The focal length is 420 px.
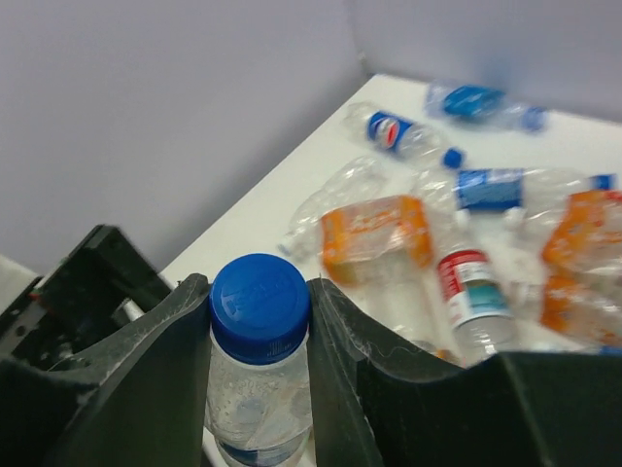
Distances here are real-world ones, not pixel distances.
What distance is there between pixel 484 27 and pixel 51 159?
69.1 centimetres

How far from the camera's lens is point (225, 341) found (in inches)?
4.57

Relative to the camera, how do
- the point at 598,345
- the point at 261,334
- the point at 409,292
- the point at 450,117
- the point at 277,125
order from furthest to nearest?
the point at 277,125 → the point at 450,117 → the point at 409,292 → the point at 598,345 → the point at 261,334

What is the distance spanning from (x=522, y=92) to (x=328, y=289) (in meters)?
0.70

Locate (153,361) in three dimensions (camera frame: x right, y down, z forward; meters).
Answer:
(-0.030, 0.024, 0.076)

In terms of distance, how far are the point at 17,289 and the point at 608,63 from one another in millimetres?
691

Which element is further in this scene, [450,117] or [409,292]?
[450,117]

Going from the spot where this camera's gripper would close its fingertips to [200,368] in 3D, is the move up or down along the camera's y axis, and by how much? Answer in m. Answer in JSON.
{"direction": "down", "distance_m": 0.019}

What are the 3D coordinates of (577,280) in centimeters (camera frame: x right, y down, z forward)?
(26.9, 4.8, 45.5)

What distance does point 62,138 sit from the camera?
61.1 cm

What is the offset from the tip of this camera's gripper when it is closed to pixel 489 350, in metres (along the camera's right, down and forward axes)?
(0.196, 0.100, 0.294)

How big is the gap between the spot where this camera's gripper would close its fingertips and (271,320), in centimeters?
3.6

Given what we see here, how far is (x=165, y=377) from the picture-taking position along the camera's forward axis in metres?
0.08

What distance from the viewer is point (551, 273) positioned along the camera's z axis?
0.49 meters

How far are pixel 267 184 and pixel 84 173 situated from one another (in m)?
0.33

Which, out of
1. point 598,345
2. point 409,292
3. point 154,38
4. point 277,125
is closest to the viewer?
point 598,345

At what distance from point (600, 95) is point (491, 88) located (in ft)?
0.53

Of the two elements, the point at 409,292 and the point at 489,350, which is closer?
the point at 489,350

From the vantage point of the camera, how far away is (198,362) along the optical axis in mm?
108

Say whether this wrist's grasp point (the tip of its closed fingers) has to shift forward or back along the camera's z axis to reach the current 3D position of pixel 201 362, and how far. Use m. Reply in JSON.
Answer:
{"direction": "back", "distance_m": 0.036}

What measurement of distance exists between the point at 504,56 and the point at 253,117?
1.426 feet

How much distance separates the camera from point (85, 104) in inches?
24.12

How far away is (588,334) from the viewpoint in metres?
0.44

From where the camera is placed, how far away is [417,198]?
0.58 metres

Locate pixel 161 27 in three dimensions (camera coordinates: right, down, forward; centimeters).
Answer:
(-23.4, -32.3, 63.8)

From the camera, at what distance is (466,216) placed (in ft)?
1.84

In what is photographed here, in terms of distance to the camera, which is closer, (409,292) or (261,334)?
(261,334)
